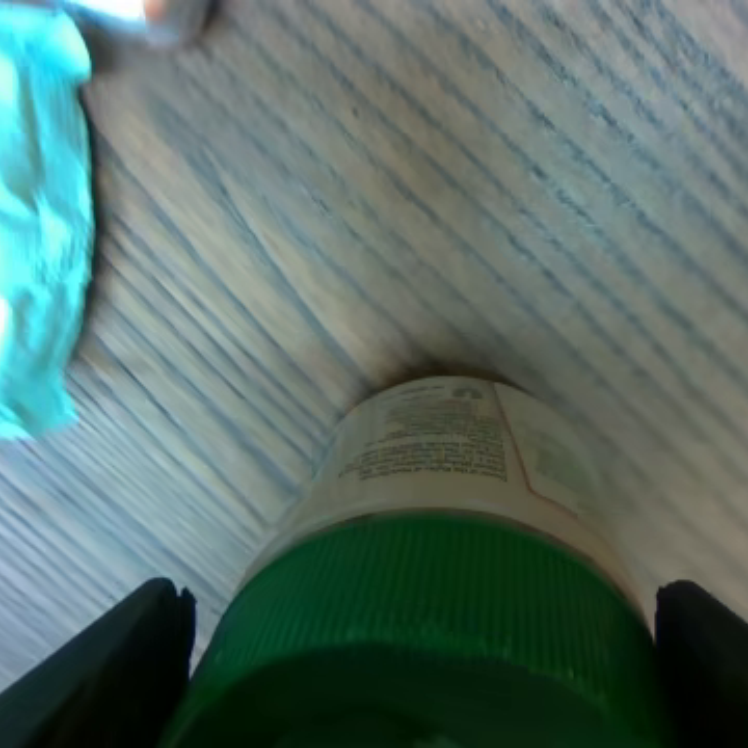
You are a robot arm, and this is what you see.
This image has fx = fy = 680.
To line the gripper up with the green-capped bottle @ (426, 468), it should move 2 millimetres left and 19 millimetres up.
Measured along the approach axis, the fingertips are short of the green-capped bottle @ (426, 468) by 9 millimetres.
